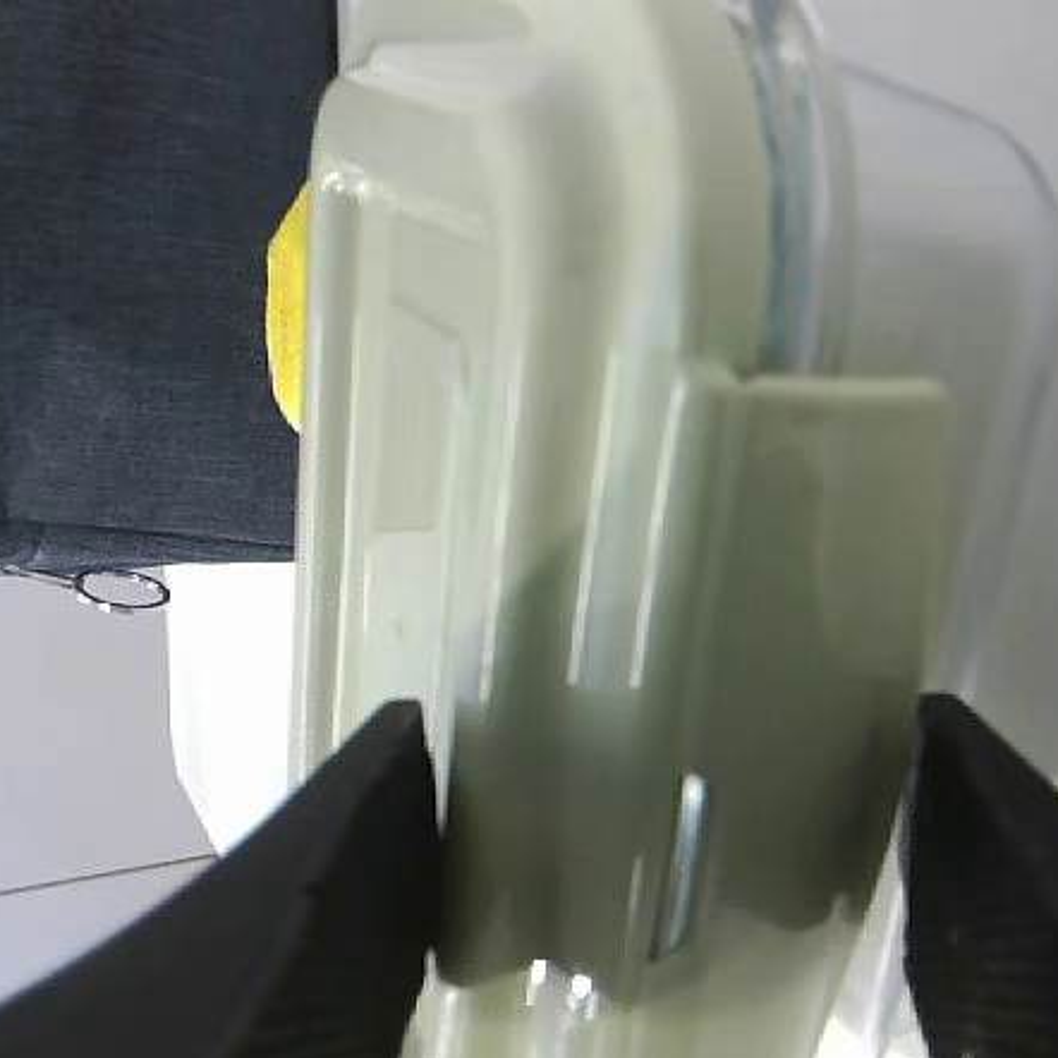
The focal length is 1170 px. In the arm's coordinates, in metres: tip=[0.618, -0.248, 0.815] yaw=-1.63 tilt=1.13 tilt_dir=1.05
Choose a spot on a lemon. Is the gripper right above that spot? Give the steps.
Lemon: pixel (283, 300)
Where the gripper would land: (942, 742)
Error right in the image: about -0.160 m
Error up in the image: about 0.076 m
Image right, in the arm's axes = (cos(yaw), sin(yaw)) = (cos(-1.63), sin(-1.63)) = (-0.059, -0.998)
Image up, in the arm's axes = (-sin(yaw), cos(yaw)) = (0.998, -0.059)
Move = error right * image right + error up * image up = -0.160 * (-0.059, -0.998) + 0.076 * (0.998, -0.059) = (0.085, 0.155) m
Goal = tip + move = (0.618, -0.248) + (0.085, 0.155) = (0.703, -0.093) m
Distance to move = sqrt(0.085^2 + 0.155^2) = 0.177 m
Lined up (within 0.02 m)? 0.177 >= 0.02, so no
